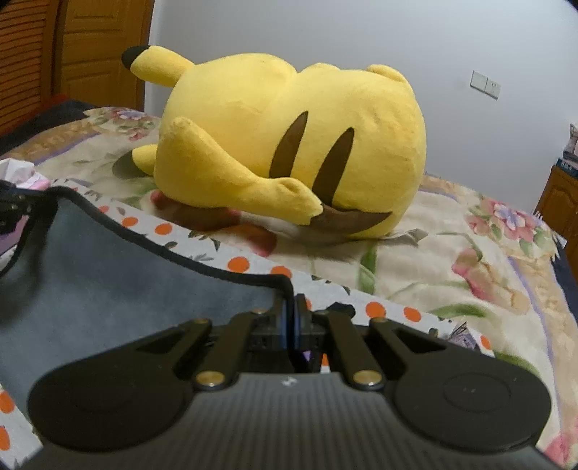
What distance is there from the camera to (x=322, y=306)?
9.08 inches

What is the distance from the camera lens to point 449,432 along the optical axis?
33mm

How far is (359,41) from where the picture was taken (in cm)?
101.8

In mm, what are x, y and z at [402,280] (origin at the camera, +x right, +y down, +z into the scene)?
(140, 54, 311)

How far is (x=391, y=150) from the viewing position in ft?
0.871

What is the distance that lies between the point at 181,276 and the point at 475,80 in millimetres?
1484

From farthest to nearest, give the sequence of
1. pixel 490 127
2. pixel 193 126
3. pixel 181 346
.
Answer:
pixel 490 127
pixel 193 126
pixel 181 346

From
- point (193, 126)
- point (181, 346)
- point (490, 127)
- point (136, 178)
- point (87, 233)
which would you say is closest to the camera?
point (181, 346)

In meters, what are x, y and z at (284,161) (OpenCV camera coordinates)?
(-0.007, -0.090, 0.308)

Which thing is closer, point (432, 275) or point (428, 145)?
point (432, 275)

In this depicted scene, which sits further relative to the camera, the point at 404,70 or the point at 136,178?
the point at 404,70

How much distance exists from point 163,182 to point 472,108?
140.9 centimetres

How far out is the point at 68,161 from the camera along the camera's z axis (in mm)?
413

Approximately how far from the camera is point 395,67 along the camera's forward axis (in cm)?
104.1

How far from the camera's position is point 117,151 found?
1.633ft

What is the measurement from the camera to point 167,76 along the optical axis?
329mm

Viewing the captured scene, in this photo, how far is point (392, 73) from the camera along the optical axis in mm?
316

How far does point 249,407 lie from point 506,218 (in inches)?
28.61

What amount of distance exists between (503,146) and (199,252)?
5.001ft

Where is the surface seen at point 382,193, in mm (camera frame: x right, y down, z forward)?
(105, -50, 289)

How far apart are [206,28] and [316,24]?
657mm

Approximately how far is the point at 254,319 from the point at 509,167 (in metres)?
1.603
